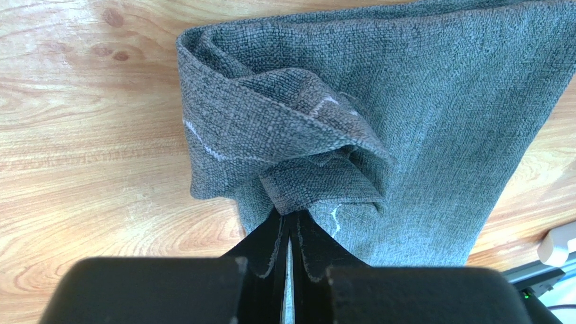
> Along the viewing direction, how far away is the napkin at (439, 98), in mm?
The camera is 143mm from the napkin at (439, 98).
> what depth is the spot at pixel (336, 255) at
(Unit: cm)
The spot at pixel (336, 255) sits about 8.0cm away.
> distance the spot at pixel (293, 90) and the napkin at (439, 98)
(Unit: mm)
They're about 77mm apart.
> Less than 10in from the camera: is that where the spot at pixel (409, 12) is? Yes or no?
yes
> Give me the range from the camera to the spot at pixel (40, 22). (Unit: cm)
Around 8.7cm.
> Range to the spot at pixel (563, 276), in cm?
Approximately 46.0cm.
